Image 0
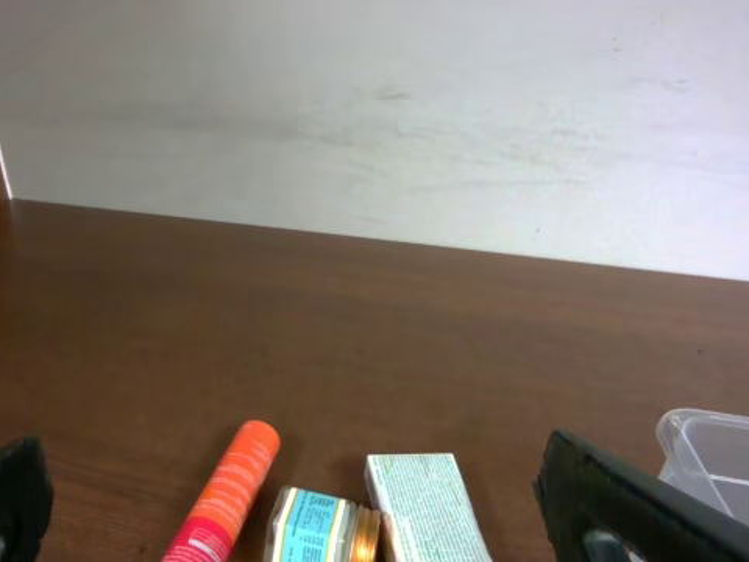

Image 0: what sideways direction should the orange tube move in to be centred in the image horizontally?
right

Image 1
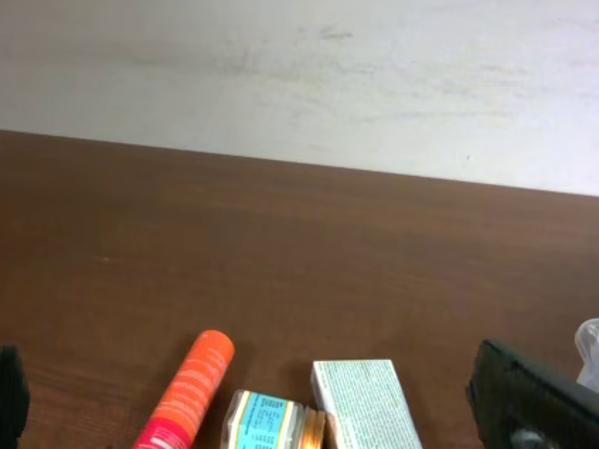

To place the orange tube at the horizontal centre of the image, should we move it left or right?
right

